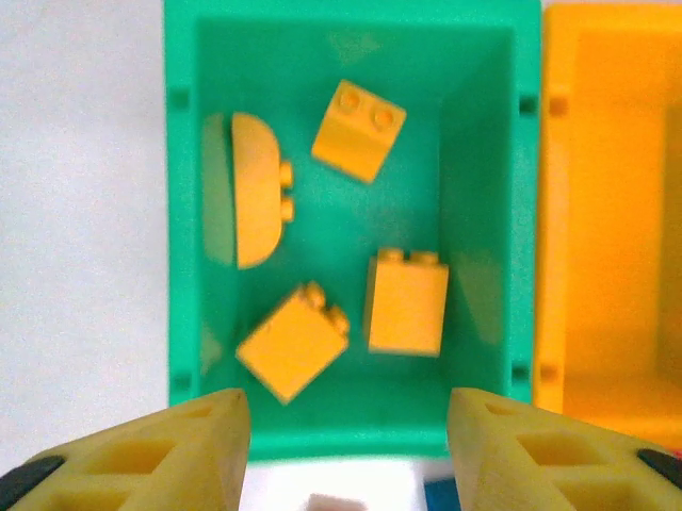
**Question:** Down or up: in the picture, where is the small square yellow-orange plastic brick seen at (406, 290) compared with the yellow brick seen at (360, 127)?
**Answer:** down

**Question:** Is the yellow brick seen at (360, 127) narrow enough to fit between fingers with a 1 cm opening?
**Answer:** no

